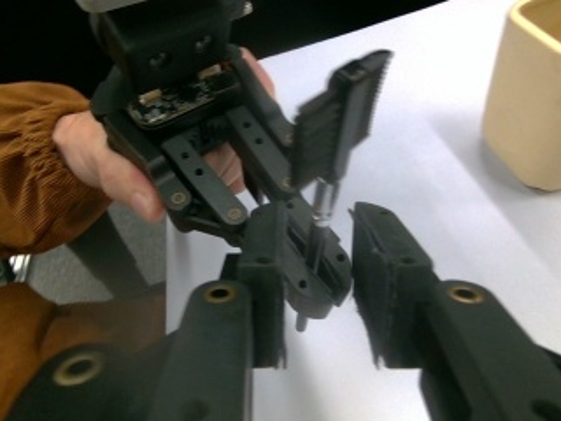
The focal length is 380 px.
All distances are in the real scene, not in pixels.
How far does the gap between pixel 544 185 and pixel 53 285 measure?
4.247 feet

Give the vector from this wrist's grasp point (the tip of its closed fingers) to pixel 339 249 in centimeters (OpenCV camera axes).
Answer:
(1.2, 0.6, 2.8)

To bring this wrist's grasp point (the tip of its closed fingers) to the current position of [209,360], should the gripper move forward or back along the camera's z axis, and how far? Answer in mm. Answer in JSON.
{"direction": "back", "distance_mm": 57}

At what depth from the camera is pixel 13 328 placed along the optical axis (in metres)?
0.34

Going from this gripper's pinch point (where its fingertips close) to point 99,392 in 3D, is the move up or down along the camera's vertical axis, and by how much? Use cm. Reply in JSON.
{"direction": "down", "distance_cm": 1.7}

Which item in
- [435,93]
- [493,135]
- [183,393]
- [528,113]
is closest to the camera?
[183,393]

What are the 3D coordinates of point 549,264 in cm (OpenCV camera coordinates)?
(17.5, 3.5, 24.4)

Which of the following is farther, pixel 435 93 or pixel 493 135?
pixel 435 93

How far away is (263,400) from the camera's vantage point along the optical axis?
9.43 inches

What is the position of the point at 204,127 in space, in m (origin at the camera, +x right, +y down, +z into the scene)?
(-0.035, -0.038, 0.173)

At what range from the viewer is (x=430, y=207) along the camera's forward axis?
11.44 inches

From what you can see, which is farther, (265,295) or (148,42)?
(148,42)

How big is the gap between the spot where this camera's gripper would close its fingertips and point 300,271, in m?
0.03

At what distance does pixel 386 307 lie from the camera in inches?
3.08

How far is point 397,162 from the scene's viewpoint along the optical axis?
1.065 feet

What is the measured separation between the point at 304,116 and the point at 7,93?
0.25 m

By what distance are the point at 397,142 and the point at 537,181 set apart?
0.373 ft

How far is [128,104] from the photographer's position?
0.530ft

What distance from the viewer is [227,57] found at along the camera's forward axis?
17.6cm

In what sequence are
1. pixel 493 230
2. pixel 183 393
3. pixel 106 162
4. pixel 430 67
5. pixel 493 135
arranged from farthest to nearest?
1. pixel 430 67
2. pixel 493 135
3. pixel 493 230
4. pixel 106 162
5. pixel 183 393

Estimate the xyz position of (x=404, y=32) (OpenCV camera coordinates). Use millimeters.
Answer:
(142, -205, 434)

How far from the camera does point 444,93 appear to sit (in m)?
0.36

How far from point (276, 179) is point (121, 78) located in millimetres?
83

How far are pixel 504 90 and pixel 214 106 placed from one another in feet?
0.67

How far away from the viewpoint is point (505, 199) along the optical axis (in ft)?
0.92

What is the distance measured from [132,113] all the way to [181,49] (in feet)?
0.11

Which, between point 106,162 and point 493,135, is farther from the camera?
point 493,135
